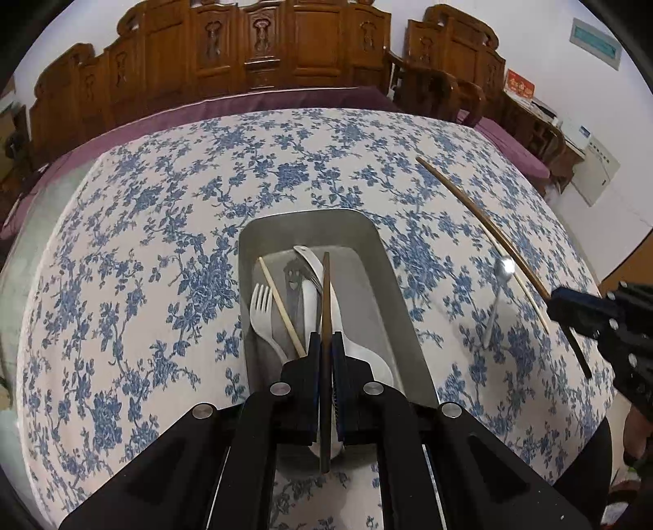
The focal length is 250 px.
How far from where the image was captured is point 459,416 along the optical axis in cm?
6.1

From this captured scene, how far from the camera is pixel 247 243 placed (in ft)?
0.728

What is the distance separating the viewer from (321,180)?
0.336 metres

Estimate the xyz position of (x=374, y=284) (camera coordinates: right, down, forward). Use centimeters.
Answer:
(4.8, 0.7, 24.7)

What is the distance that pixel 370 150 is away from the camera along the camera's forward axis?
1.307 ft

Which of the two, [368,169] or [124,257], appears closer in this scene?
[124,257]

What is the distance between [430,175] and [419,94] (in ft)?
2.057

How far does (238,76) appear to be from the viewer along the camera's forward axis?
0.793 meters

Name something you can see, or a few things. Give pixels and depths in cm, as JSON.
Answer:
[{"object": "metal tray", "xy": [385, 293], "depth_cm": 22.6}]

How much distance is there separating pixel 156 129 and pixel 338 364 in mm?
1040

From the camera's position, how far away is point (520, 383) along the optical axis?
20.2 centimetres

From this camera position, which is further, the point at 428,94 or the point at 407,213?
the point at 428,94

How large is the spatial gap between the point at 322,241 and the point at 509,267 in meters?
0.240

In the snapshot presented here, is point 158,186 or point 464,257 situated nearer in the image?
point 464,257

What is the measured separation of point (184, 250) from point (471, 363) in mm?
336

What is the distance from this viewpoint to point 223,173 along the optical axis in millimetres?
335

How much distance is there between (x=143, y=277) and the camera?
0.763ft

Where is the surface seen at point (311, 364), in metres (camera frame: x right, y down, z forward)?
(-0.006, 0.035, 0.097)
